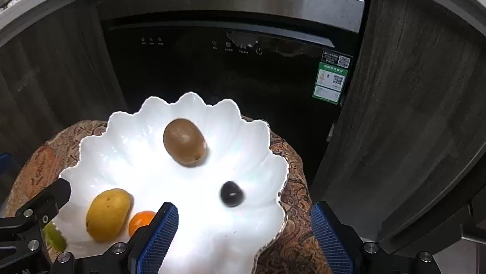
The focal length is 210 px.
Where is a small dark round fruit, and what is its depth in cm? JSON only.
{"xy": [232, 196], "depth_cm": 23.9}
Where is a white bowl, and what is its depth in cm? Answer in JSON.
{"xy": [219, 241], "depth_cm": 21.8}
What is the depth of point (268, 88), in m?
0.361
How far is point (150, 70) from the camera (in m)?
0.452
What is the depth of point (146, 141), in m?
0.296
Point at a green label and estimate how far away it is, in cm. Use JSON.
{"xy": [331, 77], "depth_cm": 29.2}
